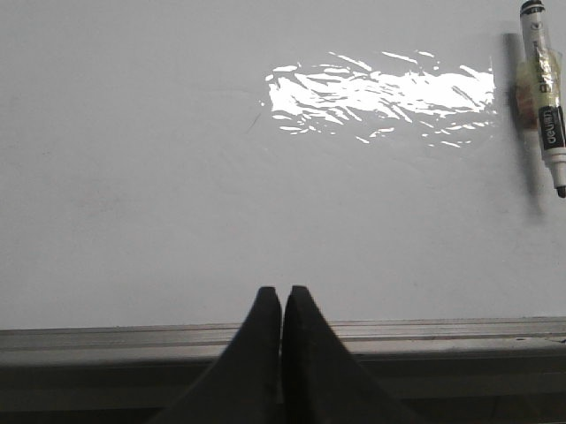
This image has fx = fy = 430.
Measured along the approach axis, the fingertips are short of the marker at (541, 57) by 20 cm.
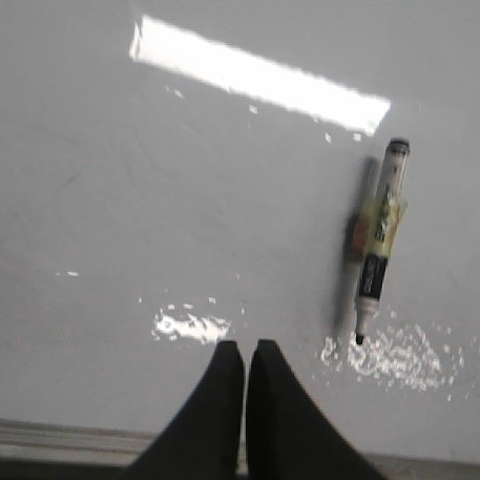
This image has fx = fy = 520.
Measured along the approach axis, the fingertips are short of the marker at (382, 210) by 21 cm.
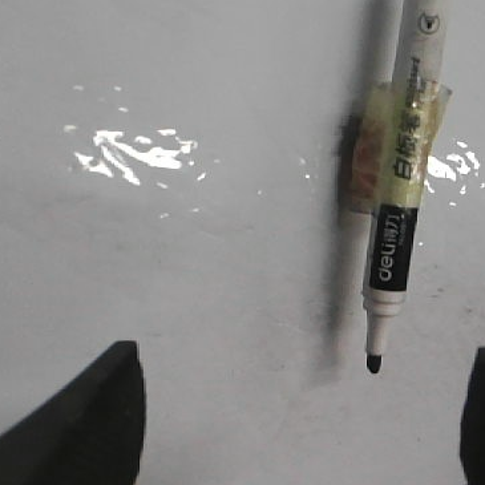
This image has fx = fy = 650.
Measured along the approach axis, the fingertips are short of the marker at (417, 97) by 11 cm.
